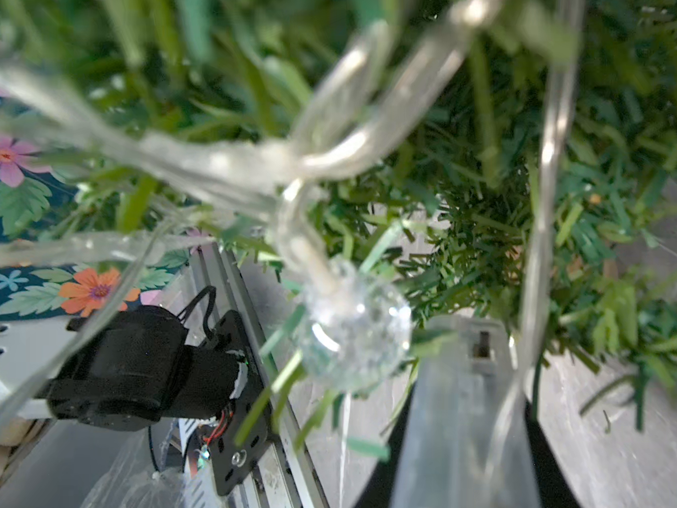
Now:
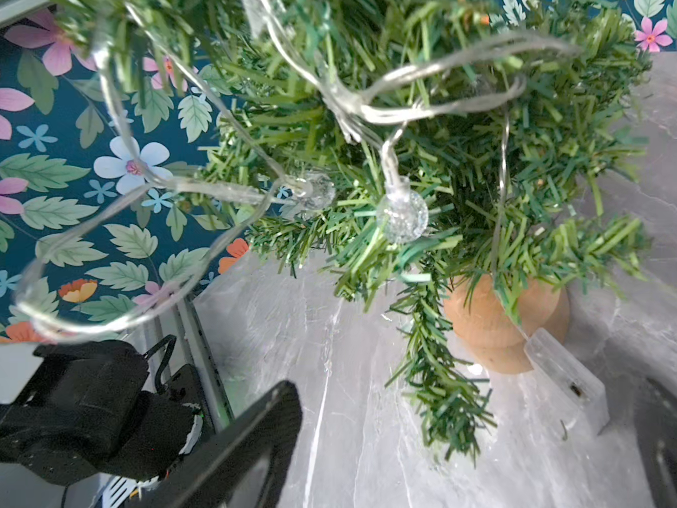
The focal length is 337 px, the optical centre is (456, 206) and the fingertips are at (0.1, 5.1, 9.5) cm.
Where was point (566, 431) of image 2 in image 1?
[609, 424]
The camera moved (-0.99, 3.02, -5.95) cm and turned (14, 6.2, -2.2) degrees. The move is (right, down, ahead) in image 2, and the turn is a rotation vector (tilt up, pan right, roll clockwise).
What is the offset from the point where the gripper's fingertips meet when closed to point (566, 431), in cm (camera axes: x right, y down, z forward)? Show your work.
Same point in image 1: (609, 424)
Lens distortion: small
Without the rotation = (609, 424) rotated by (-14, -6.2, 2.2) degrees = (584, 557)
Shift in y = 557 - 431 = 126 px
Pixels from centre = 557 - 206 = 351 px
Depth = (focal length * move down - pixels from centre * move ahead) / shift = (337 * 3.02 - 351 * (-5.95)) / 126 = (1017.74 - (-2088.45)) / 126 = 3106.19 / 126 = 24.7 cm
Right of the camera ~ 8.0 cm
Down from the camera ~ 15.5 cm
From the fingertips = (right, down, depth) - fingertips = (8.0, 15.5, 24.7) - (0.1, 5.1, 9.5) = (7.9, 10.4, 15.2) cm
Between the fingers? no
